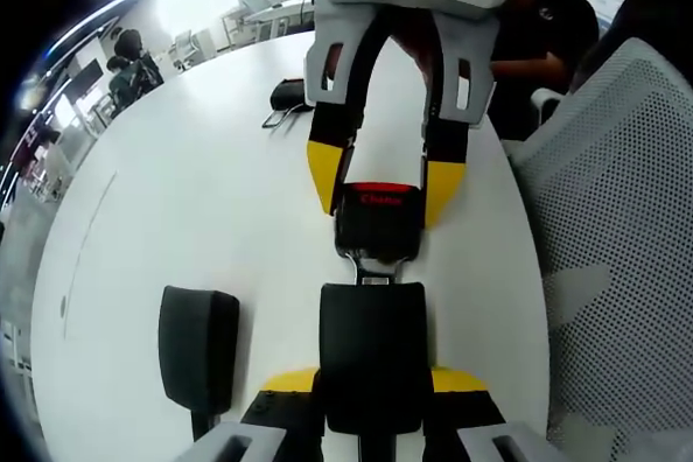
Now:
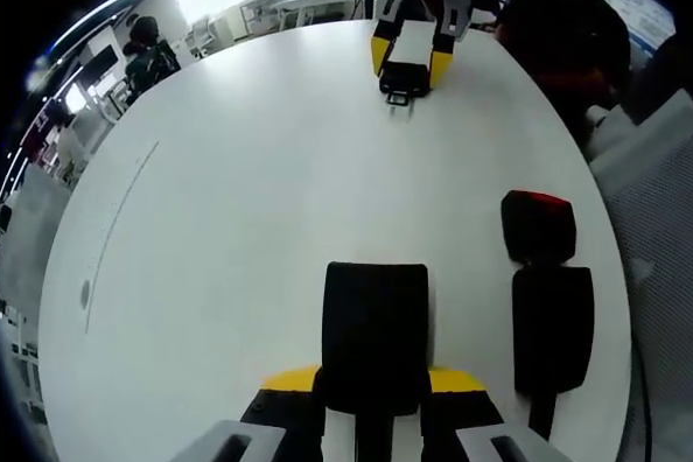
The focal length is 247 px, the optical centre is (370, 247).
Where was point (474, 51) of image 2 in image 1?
hidden
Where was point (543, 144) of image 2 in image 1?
hidden
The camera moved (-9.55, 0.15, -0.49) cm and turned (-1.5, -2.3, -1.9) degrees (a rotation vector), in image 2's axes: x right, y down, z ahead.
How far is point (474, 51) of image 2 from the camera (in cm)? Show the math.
Match in image 1: hidden, so can't triangulate
Depth: about 29.9 cm
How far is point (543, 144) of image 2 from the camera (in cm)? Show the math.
Match in image 1: hidden, so can't triangulate
Depth: about 20.0 cm
